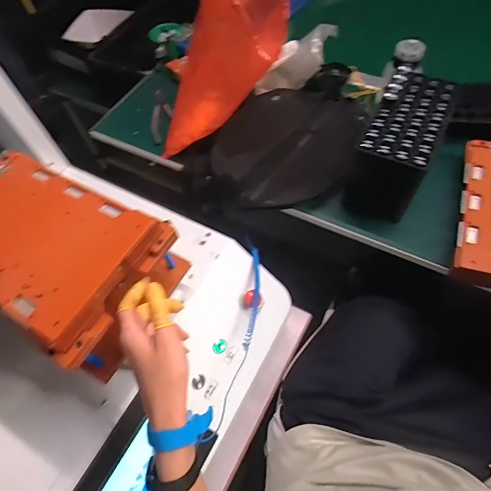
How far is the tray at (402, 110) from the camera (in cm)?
51.6
